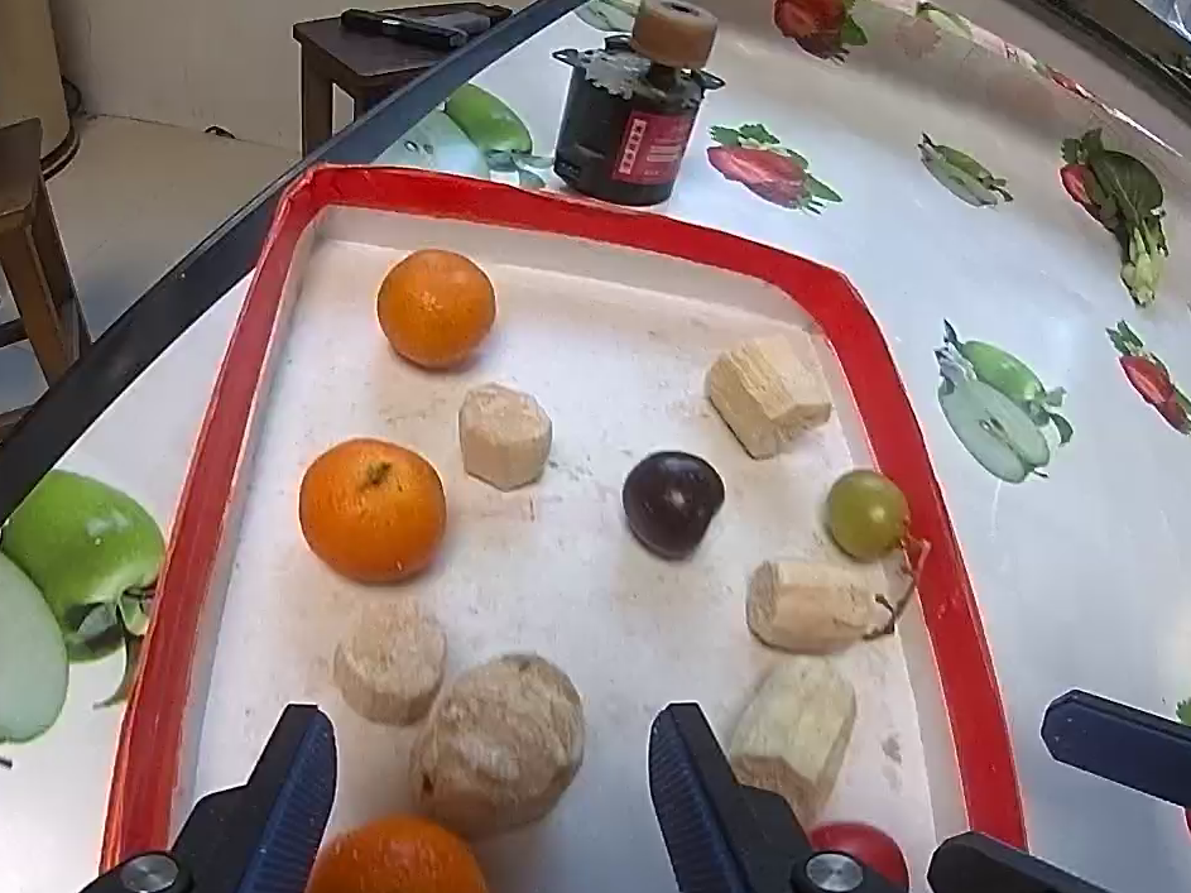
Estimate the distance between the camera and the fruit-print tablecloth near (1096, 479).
10.6 inches

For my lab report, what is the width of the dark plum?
1.0 inches

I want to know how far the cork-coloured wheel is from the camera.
10.1 inches

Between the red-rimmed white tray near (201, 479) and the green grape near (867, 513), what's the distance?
7.2 inches

